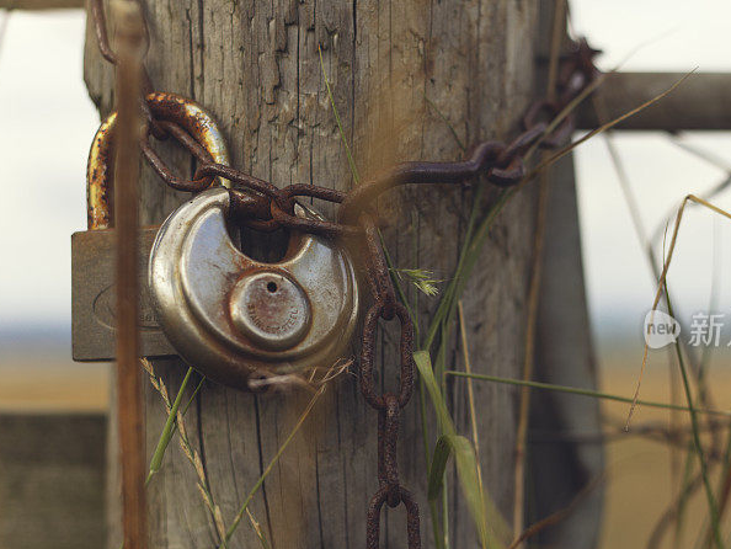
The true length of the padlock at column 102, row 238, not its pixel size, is 3.8 in.
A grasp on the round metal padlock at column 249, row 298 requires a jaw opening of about 2.7 in.
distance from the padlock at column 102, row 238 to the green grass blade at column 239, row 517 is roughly 4.3 in
